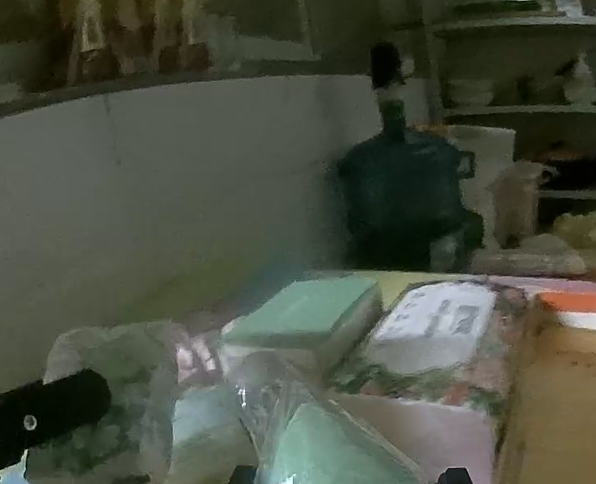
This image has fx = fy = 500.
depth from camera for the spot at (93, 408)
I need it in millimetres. approximately 166 millimetres
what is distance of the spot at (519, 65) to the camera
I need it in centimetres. approximately 191 centimetres
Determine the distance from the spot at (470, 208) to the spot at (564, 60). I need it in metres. approximately 1.07 metres
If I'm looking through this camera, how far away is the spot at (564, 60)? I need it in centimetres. approximately 181 centimetres
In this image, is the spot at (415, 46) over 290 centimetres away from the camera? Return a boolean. false
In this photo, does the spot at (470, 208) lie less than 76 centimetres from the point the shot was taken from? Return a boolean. false
